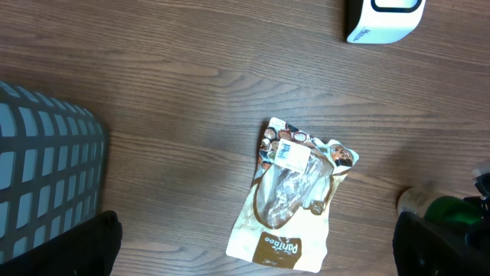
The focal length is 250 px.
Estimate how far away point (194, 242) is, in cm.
39.5
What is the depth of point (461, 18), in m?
0.414
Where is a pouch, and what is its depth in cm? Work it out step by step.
Pixel: (295, 188)
Edges: (250, 186), (328, 212)
Apparent size = √((328 − 250)² + (212 − 186)²) = 82 px
Actual size ≈ 13.2 cm
Distance = focal length × actual size ÷ apparent size = 250 × 13.2 ÷ 82 = 40.2 cm
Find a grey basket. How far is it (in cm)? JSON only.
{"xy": [46, 184], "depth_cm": 22.0}
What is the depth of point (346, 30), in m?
0.398
